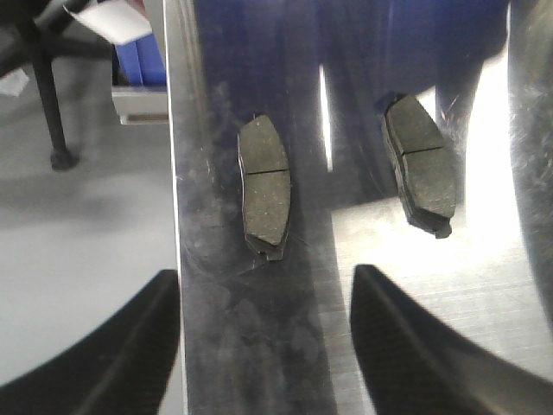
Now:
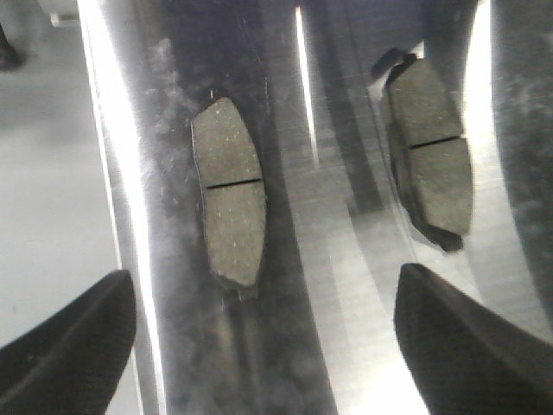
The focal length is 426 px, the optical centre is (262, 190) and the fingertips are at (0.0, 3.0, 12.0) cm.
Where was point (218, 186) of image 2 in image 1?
[255, 173]
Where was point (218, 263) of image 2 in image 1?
[252, 226]
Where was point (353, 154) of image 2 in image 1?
[360, 160]
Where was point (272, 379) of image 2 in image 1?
[292, 327]
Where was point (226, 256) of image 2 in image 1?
[259, 221]
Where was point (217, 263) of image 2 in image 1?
[251, 226]
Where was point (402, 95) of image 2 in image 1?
[395, 118]
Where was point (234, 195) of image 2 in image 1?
[267, 179]
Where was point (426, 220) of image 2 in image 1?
[417, 205]
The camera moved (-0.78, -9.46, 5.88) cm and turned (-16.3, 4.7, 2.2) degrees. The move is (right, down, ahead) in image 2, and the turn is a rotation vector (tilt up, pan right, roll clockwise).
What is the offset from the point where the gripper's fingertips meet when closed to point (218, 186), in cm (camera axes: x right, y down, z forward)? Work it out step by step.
In image 1: (255, 173)
Lens distortion: small
With the camera's turn undone = (255, 173) rotated by (16.3, -4.7, -2.2) degrees = (215, 47)
Shift in y = 47 - 186 = -139 px
Pixels from centre = 47 - 190 = -143 px
Depth = (focal length * move down - pixels from centre * move ahead) / shift = (426 * (-9.46) - (-143) * 5.88) / (-139) = (-4029.96 - (-840.84)) / (-139) = -3189.12 / (-139) = 22.9 cm
Right of the camera = (x - centre x) * depth / focal length = (218 - 262) * 22.9 / 426 = -2.4 cm
Down from the camera = (y - centre y) * depth / focal length = (186 - 190) * 22.9 / 426 = -0.2 cm
From the fingertips = (right, down, depth) - fingertips = (-2.4, -0.2, 22.9) - (0.0, 3.0, 12.0) = (-2.4, -3.2, 10.9) cm
Would closing now pinch that exact spot? no
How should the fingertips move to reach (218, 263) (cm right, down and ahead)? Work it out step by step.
In image 1: (252, 226)
Lens distortion: small
With the camera's turn undone = (252, 226) rotated by (16.3, -4.7, -2.2) degrees = (215, 104)
Shift in y = 104 - 263 = -159 px
Pixels from centre = 104 - 190 = -86 px
Depth = (focal length * move down - pixels from centre * move ahead) / shift = (426 * (-9.46) - (-86) * 5.88) / (-159) = (-4029.96 - (-505.68)) / (-159) = -3524.28 / (-159) = 22.2 cm
Right of the camera = (x - centre x) * depth / focal length = (218 - 262) * 22.2 / 426 = -2.3 cm
Down from the camera = (y - centre y) * depth / focal length = (263 - 190) * 22.2 / 426 = 3.8 cm
From the fingertips = (right, down, depth) - fingertips = (-2.3, 3.8, 22.2) - (0.0, 3.0, 12.0) = (-2.3, 0.8, 10.2) cm
Would closing now pinch that exact spot? no
